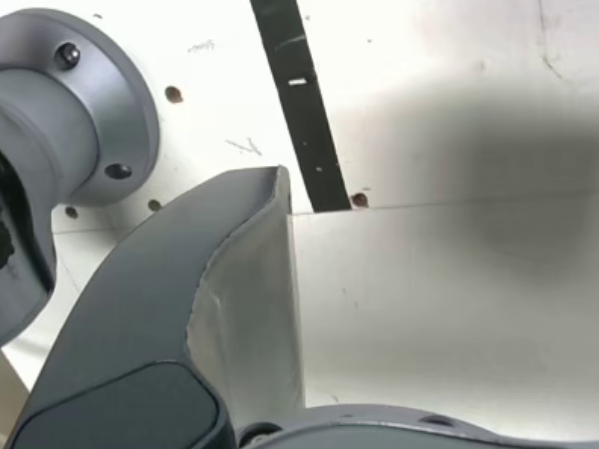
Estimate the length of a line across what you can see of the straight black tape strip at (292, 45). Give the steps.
Actual size ≈ 1.9 cm
Endpoints: (267, 53), (308, 41)
Size in pixels = √((308 − 267)² + (53 − 41)²) = 43 px
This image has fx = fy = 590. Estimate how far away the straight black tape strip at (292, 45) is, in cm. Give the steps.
Depth = focal length × actual size / size in pixels = 590 × 1.9 / 43 = 26.1 cm
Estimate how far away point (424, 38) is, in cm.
23.8
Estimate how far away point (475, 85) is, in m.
0.24
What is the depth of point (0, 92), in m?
0.25
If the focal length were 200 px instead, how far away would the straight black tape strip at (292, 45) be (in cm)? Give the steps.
Depth = focal length × actual size / size in pixels = 200 × 1.9 / 43 = 8.8 cm
